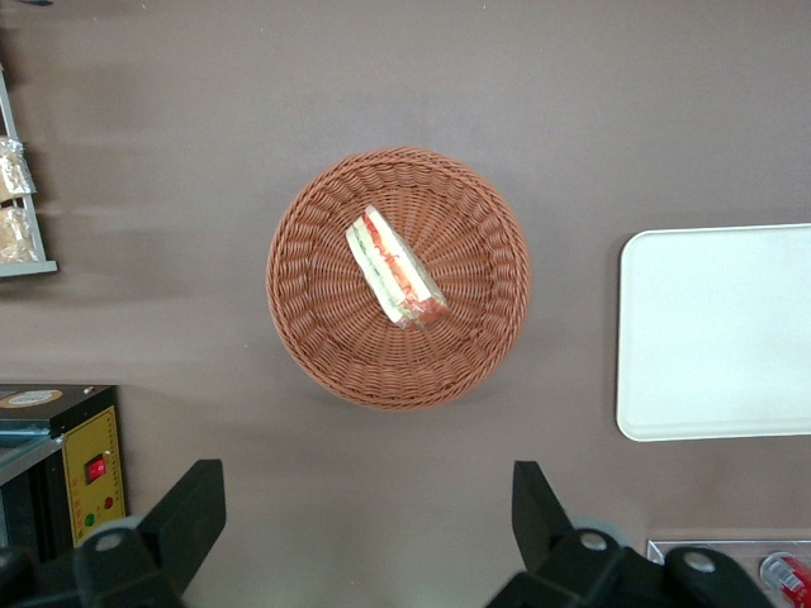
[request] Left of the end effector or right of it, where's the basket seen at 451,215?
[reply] right
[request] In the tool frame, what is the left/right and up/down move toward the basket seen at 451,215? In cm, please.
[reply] 6.4 centimeters right, then 9.3 centimeters up
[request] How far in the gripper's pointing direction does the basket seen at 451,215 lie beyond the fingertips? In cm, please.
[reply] 43.1 centimeters
